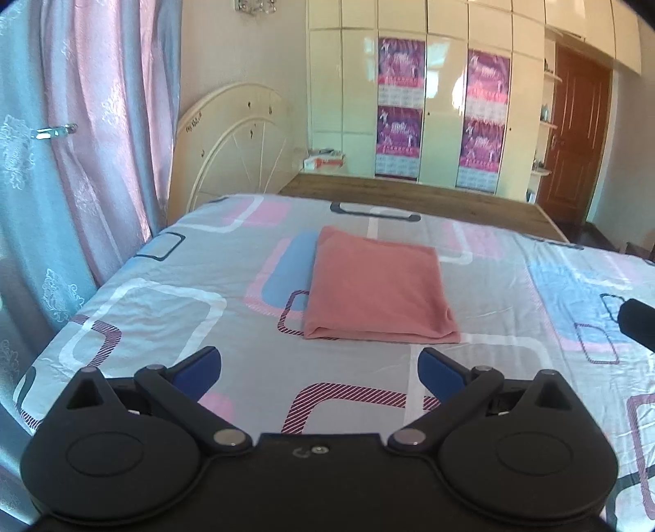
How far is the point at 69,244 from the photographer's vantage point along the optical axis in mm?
520

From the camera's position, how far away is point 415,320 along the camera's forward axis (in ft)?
1.554

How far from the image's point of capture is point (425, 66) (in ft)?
6.522

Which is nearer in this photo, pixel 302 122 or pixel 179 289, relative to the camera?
pixel 179 289

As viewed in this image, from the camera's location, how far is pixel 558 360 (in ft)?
1.275

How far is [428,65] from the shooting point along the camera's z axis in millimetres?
1972

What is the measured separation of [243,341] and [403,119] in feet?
8.260

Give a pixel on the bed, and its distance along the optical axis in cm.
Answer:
(156, 310), 50.6 cm

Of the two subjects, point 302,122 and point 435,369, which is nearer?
point 435,369

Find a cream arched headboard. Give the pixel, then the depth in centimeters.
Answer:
(238,138), 137.7 centimeters

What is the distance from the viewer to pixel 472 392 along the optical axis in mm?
78

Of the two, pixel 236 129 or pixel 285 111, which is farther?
pixel 285 111

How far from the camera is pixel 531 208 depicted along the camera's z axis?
6.155ft

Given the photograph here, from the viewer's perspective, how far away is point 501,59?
172.5 cm

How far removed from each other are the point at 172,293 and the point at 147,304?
0.057 meters

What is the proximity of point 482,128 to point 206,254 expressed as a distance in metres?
2.580

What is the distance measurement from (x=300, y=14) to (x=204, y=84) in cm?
152.1

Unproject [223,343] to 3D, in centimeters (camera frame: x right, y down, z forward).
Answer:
(-15.2, 10.8, 45.3)

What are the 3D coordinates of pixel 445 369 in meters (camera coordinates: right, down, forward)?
(0.052, 0.039, 0.112)
